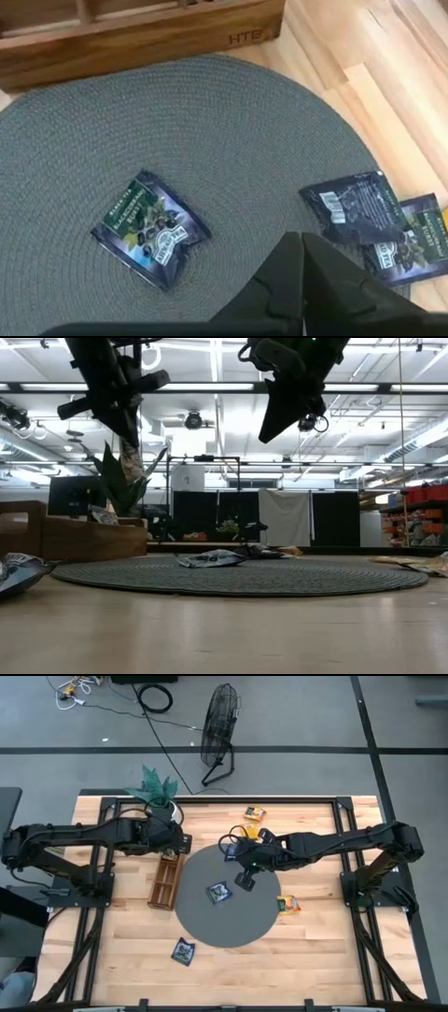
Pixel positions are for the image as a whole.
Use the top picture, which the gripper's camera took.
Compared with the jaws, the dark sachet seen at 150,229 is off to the left.
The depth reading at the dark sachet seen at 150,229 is 261 mm.
